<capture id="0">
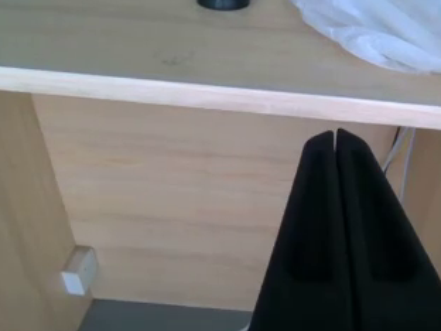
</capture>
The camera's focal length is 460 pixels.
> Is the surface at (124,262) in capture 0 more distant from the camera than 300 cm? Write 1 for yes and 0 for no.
0
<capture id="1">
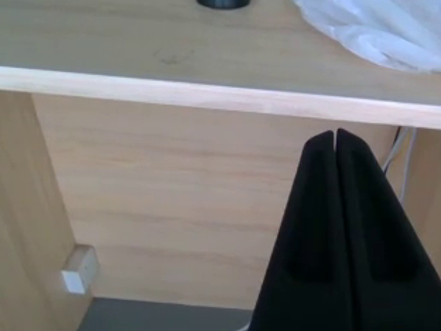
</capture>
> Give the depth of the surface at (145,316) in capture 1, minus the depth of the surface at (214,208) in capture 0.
19.3 cm
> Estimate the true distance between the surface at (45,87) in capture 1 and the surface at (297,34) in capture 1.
19.3 cm
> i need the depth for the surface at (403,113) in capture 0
30.3 cm
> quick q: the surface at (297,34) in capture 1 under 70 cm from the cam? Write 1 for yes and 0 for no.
1
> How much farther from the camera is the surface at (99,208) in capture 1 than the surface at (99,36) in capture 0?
68.5 cm
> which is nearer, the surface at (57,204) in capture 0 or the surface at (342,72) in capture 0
The surface at (342,72) in capture 0
